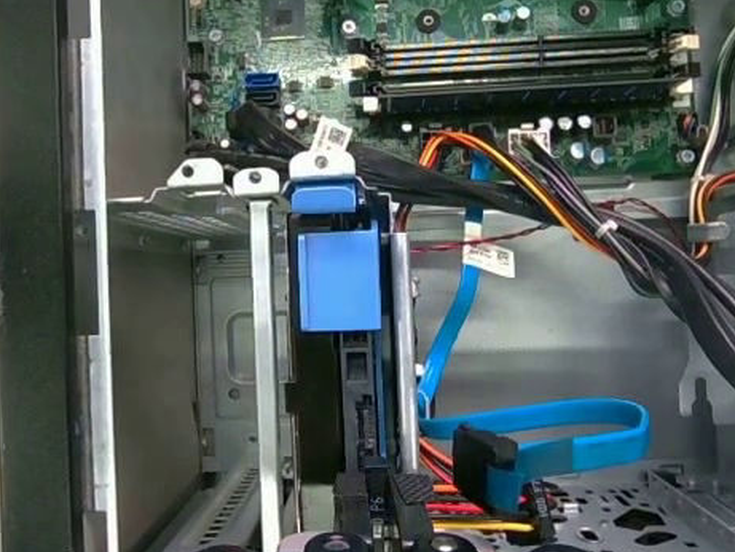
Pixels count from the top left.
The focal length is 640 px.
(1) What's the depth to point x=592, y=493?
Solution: 12.0 in
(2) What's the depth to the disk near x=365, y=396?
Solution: 6.8 in
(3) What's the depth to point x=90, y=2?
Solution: 6.2 in
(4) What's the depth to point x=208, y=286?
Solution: 12.7 in
